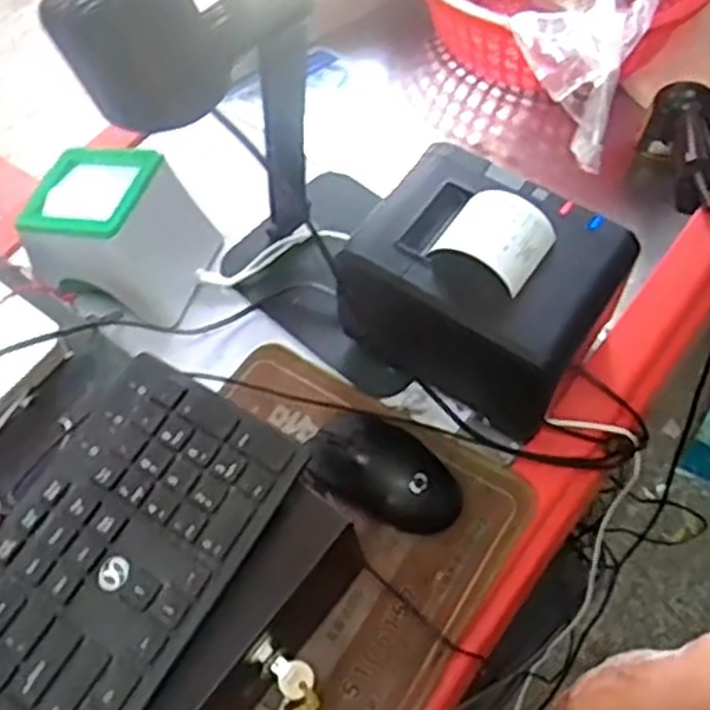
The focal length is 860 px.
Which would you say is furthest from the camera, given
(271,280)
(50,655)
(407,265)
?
(271,280)

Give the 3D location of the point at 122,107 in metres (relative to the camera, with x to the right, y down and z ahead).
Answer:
(-0.123, -0.132, 0.459)

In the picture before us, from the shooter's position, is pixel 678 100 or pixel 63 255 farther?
pixel 678 100

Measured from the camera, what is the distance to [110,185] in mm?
658

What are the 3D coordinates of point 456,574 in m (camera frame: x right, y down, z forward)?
(0.069, 0.148, 0.578)

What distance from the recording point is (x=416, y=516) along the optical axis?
1.956 feet

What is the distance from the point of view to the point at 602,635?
131.7 centimetres

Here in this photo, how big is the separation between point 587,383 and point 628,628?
82.9cm

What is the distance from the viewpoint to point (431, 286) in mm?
549

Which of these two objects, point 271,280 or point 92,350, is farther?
point 271,280

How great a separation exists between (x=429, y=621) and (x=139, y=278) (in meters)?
0.335

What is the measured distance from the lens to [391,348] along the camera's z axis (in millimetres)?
638

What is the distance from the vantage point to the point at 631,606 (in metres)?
1.319

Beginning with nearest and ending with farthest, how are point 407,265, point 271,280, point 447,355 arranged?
point 407,265
point 447,355
point 271,280

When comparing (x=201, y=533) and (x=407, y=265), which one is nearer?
(x=201, y=533)

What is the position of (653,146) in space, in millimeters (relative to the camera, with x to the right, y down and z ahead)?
(289, -202, 816)

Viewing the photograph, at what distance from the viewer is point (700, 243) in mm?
689

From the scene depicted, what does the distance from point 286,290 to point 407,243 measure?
0.180 metres

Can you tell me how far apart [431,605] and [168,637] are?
0.186m

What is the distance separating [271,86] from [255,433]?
22.7cm

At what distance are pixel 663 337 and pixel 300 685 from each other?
1.437 feet

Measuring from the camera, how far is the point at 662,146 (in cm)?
80.5

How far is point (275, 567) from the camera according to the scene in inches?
19.09
